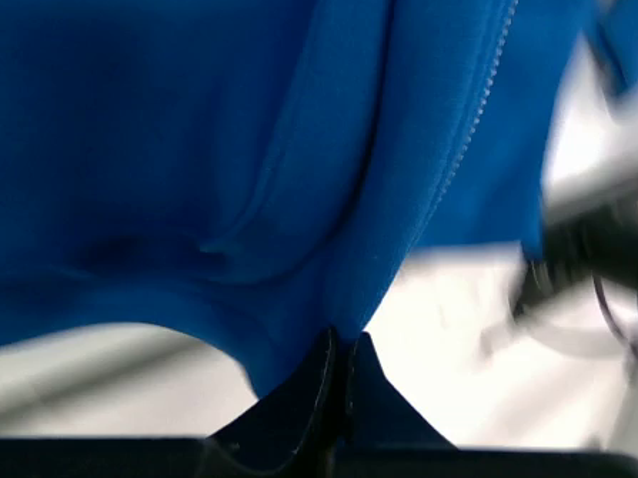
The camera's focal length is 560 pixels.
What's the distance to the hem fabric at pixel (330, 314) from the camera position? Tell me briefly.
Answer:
It's about 13.7 cm away.
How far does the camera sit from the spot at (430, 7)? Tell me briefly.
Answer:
Estimated at 13.7 cm.
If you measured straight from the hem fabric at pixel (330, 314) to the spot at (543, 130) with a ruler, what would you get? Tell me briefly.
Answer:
About 23.1 cm, straight-line.
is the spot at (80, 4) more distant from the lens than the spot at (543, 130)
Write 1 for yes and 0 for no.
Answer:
0
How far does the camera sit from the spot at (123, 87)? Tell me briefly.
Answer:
Somewhere near 16.9 cm.
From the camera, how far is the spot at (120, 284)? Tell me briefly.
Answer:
Roughly 17.9 cm.
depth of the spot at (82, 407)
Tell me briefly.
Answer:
21.7 cm from the camera.
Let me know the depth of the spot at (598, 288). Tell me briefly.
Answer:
About 53.6 cm.
